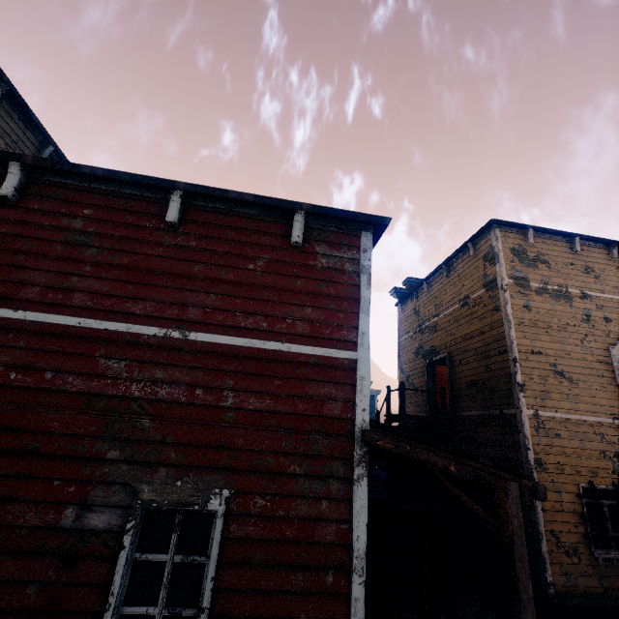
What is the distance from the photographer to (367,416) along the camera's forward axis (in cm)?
388

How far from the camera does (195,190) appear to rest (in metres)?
4.39

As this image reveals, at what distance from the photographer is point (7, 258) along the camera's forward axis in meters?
3.91

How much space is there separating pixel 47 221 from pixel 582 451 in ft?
41.6

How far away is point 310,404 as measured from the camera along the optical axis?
385 centimetres

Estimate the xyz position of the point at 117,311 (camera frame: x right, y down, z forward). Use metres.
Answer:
(-2.41, 0.03, 3.88)

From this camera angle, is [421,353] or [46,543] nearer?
[46,543]

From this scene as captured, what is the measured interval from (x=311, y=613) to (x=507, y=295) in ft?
31.6

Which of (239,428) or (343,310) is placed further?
(343,310)

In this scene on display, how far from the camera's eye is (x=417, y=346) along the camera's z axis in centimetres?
1499

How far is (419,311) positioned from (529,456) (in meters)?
8.11

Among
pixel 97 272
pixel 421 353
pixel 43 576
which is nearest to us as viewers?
pixel 43 576

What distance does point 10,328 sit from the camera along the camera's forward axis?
364cm

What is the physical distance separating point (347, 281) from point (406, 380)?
41.2 feet

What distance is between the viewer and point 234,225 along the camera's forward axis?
454cm

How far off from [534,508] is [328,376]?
7.62 meters

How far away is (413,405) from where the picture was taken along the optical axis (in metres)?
14.5

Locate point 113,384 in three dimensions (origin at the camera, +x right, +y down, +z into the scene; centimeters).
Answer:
(-228, 87, 361)

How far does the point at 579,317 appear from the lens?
9.82 metres

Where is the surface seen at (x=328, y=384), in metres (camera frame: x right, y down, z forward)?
(0.24, 0.96, 3.97)

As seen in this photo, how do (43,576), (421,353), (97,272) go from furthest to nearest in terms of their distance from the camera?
(421,353)
(97,272)
(43,576)

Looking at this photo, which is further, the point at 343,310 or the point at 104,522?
the point at 343,310

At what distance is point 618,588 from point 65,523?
37.7ft
